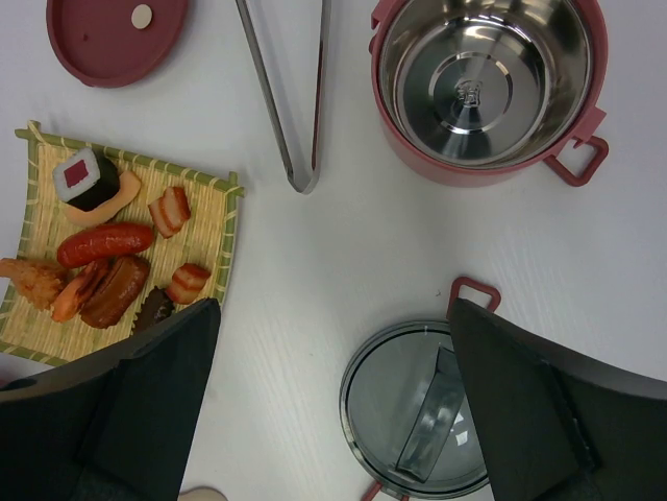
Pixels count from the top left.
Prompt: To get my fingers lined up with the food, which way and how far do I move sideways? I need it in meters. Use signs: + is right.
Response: -0.195

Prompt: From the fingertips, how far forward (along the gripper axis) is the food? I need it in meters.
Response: 0.149

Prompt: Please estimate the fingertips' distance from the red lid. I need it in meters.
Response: 0.362

